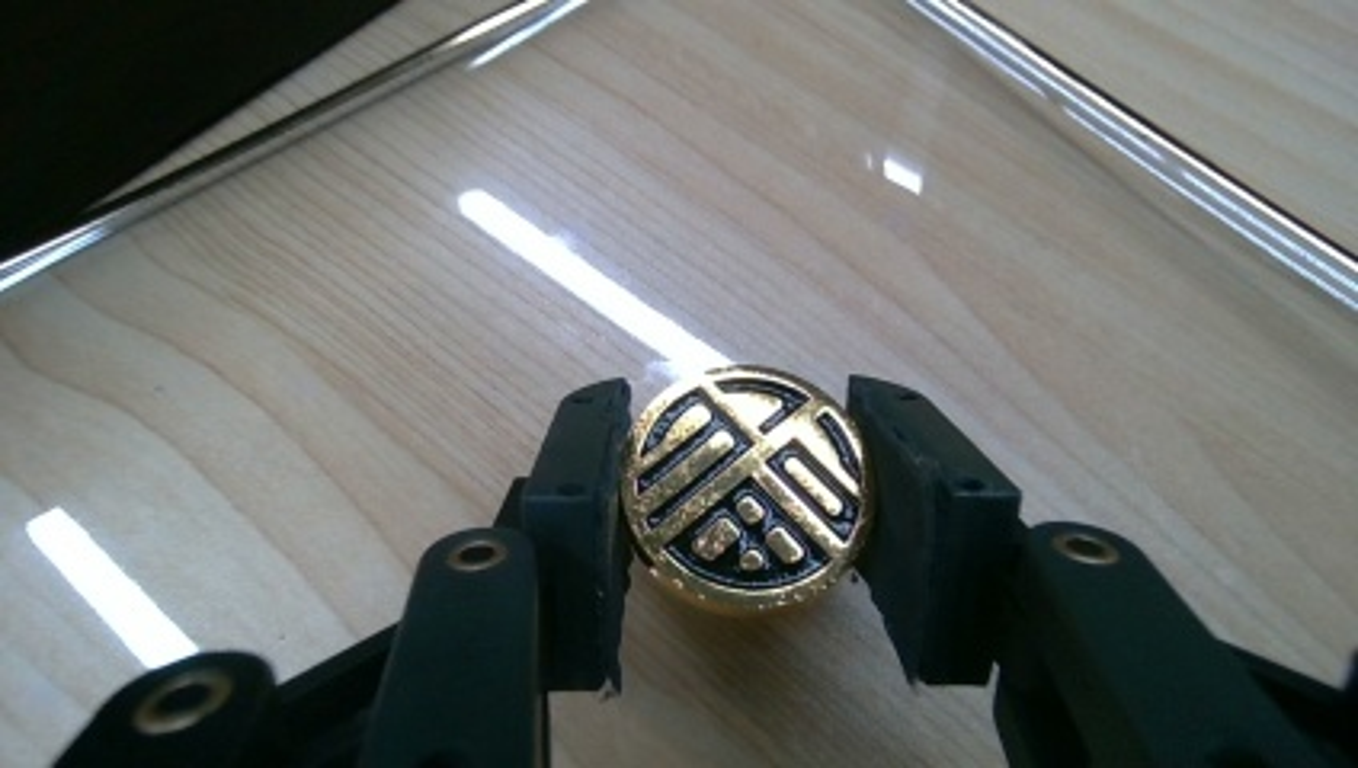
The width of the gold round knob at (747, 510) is 30 millimetres.
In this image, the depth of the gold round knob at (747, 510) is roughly 86 millimetres.
